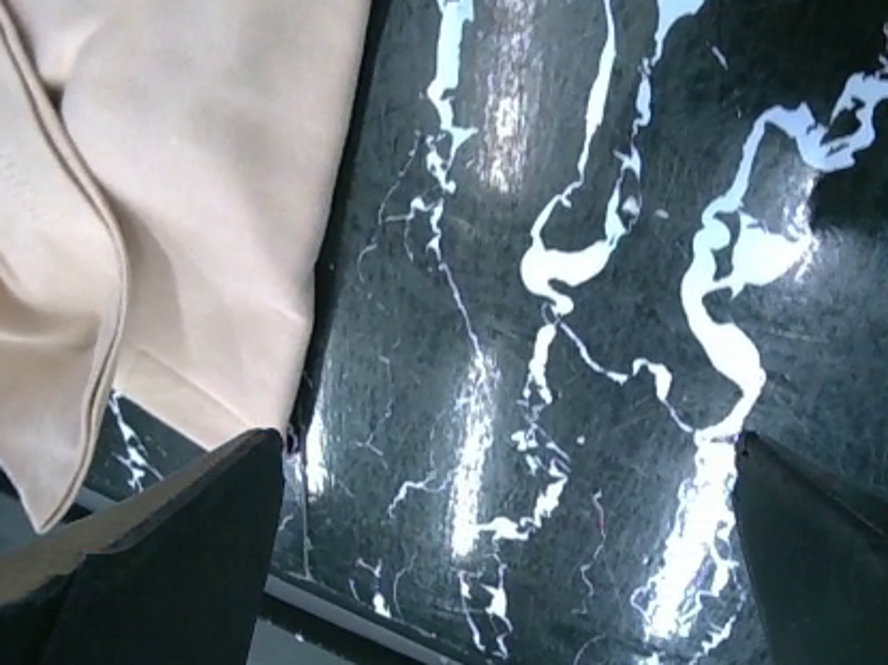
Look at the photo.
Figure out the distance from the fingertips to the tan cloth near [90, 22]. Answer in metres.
0.139 m, roughly.
